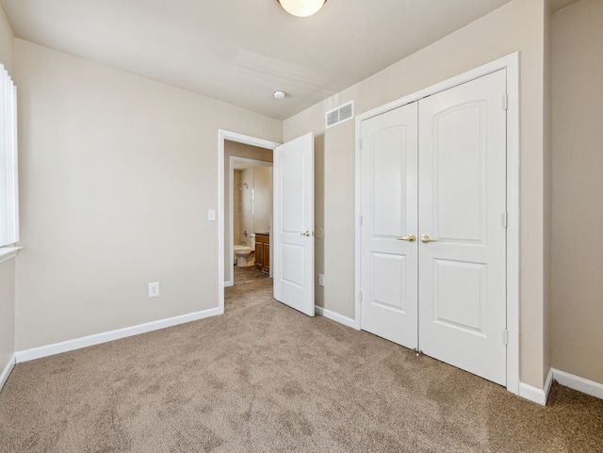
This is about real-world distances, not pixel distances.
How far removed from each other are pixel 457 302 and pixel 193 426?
1884mm

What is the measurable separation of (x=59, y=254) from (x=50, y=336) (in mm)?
669

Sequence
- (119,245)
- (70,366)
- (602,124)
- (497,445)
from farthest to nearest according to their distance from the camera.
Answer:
(119,245) → (70,366) → (602,124) → (497,445)

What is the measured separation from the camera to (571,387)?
1756 mm

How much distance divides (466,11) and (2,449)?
3.58 metres

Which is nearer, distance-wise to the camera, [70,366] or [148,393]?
[148,393]

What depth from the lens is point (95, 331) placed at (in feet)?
7.94

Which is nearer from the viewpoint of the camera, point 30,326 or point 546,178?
point 546,178

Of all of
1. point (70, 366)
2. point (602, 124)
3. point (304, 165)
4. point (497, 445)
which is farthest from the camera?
point (304, 165)

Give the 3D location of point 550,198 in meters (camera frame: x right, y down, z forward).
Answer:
(1.66, -0.19, 1.81)

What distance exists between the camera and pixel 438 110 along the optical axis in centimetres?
208

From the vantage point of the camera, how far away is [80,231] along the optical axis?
2.35 meters

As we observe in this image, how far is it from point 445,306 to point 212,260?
239 cm

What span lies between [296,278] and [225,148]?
260 cm

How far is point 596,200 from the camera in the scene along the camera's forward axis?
5.49ft

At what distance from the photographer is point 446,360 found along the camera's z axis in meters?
2.07

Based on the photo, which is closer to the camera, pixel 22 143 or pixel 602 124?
pixel 602 124

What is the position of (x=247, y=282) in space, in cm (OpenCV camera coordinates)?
(-97, 99, 485)

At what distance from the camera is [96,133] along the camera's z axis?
2.42 m

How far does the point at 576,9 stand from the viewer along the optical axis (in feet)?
5.64

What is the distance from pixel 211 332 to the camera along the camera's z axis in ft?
8.77

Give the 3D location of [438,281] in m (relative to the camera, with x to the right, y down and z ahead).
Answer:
(1.07, 0.42, 2.11)

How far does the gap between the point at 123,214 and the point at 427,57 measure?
9.78 ft
